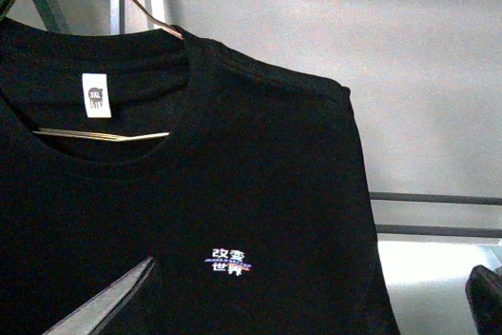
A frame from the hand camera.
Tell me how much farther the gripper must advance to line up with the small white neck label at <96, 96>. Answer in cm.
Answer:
20.7
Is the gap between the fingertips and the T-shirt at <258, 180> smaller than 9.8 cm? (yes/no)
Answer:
no
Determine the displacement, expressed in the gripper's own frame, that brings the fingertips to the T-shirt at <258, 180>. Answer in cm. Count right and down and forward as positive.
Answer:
-2.4, 7.4, 20.3
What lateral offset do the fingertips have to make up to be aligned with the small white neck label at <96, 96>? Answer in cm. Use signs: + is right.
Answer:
-14.5
